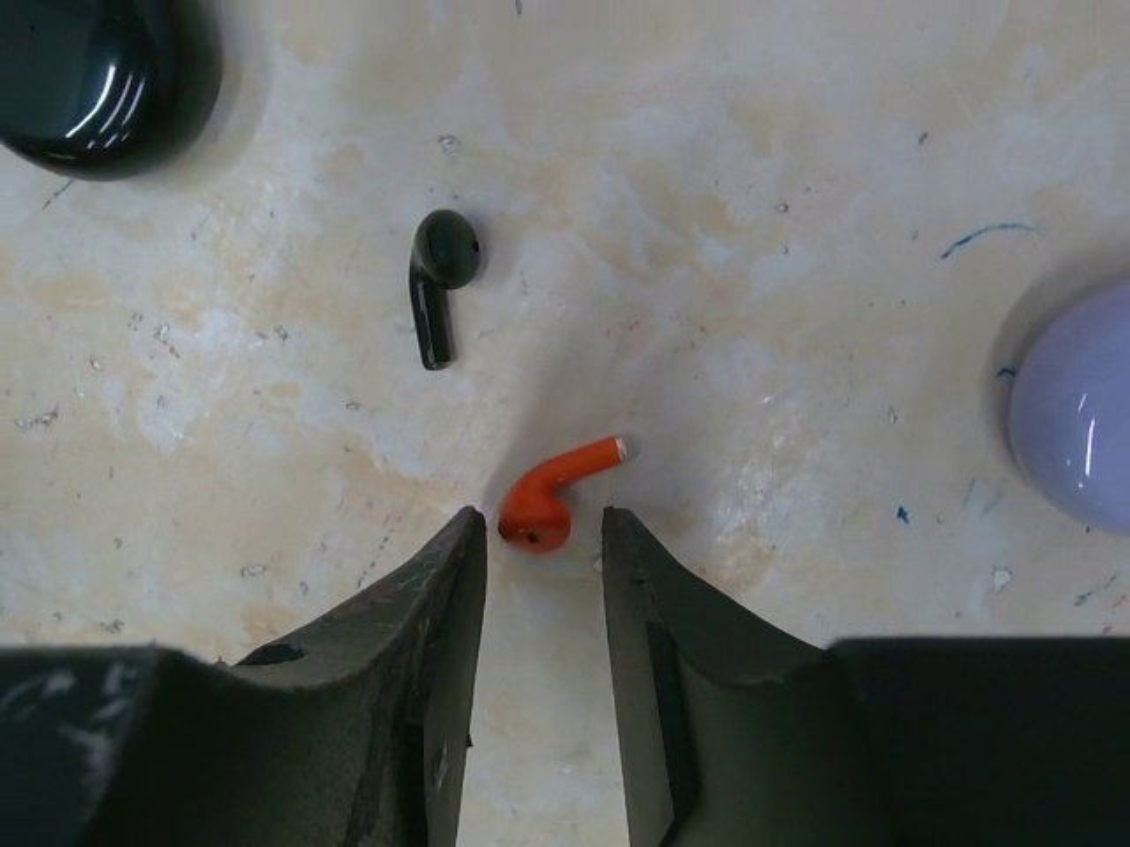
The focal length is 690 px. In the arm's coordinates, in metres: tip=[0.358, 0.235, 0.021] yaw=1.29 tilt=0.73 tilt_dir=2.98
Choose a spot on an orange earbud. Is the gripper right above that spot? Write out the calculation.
Orange earbud: pixel (535, 521)
Where the gripper would land: (547, 522)
Gap right in the picture: about -0.002 m
Gap up in the picture: about 0.002 m
Picture right, in the arm's axes = (cos(yaw), sin(yaw)) = (cos(1.29), sin(1.29)) = (0.277, 0.961)
Picture up, in the arm's axes = (-sin(yaw), cos(yaw)) = (-0.961, 0.277)
Move = gap right * picture right + gap up * picture up = -0.002 * (0.277, 0.961) + 0.002 * (-0.961, 0.277) = (-0.002, -0.001) m
Target = tip + move = (0.358, 0.235) + (-0.002, -0.001) = (0.356, 0.234) m
Length of the move = sqrt((-0.002)^2 + (-0.001)^2) = 0.002 m
Lined up (within 0.02 m)? 0.002 < 0.02, so yes
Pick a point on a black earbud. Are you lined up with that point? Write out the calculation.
Black earbud: pixel (445, 246)
Where the gripper would land: (547, 522)
Gap right in the picture: about -0.019 m
Gap up in the picture: about 0.057 m
Picture right, in the arm's axes = (cos(yaw), sin(yaw)) = (cos(1.29), sin(1.29)) = (0.277, 0.961)
Picture up, in the arm's axes = (-sin(yaw), cos(yaw)) = (-0.961, 0.277)
Move = gap right * picture right + gap up * picture up = -0.019 * (0.277, 0.961) + 0.057 * (-0.961, 0.277) = (-0.060, -0.002) m
Target = tip + move = (0.358, 0.235) + (-0.060, -0.002) = (0.298, 0.233) m
Length of the move = sqrt((-0.060)^2 + (-0.002)^2) = 0.060 m
Lined up (within 0.02 m)? 0.060 >= 0.02, so no
